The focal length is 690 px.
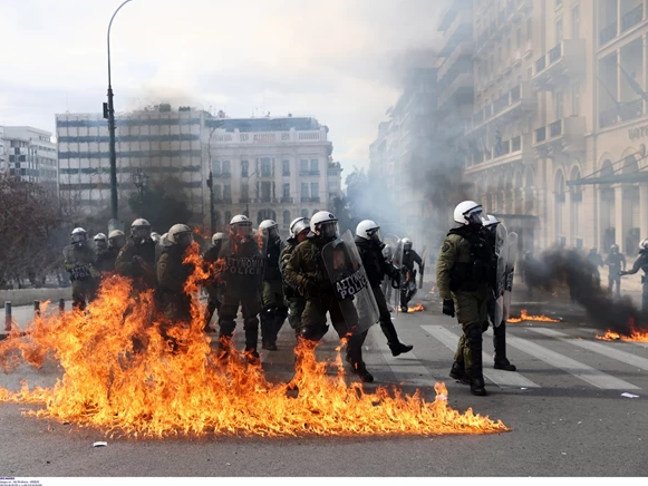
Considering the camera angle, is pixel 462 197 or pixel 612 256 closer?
pixel 612 256

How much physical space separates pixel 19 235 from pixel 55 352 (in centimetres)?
1197

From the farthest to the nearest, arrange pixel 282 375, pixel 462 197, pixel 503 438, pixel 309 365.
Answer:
pixel 462 197 → pixel 282 375 → pixel 309 365 → pixel 503 438

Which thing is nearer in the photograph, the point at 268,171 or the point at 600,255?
the point at 268,171

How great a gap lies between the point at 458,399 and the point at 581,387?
1.32m

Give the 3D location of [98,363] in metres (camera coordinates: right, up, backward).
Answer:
(-1.85, -0.99, -5.61)

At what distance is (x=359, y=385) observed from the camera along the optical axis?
610cm

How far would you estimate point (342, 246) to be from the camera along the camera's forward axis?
19.8ft

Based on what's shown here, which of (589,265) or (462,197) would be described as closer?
(589,265)

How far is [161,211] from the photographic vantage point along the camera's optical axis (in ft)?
59.7

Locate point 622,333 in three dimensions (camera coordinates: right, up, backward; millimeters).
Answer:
(4505, -1370, -10454)

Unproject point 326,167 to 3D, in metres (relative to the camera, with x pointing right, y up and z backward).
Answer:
(0.04, 1.31, -12.01)

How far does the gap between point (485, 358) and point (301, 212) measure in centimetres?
447

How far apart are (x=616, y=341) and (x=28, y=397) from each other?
25.3 ft

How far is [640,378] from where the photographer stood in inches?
266

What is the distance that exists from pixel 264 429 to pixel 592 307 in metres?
9.47

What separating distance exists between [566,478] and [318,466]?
4.52 feet

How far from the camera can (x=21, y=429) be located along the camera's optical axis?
4.90 meters

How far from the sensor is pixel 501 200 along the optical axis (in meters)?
25.6

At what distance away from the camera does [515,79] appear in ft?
69.3

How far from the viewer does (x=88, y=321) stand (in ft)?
23.8

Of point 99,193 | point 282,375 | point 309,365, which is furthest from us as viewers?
point 99,193

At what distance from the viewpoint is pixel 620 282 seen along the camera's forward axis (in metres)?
17.6
